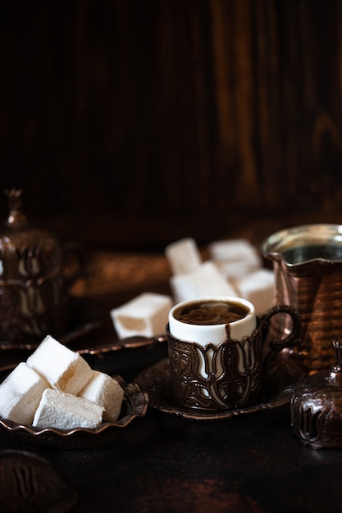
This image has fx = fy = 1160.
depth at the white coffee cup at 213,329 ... 26.7 in.
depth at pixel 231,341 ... 26.8 in.
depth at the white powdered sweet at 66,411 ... 25.9 in.
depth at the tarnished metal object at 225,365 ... 26.9 in.
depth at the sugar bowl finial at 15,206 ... 32.8 in.
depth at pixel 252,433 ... 26.8 in.
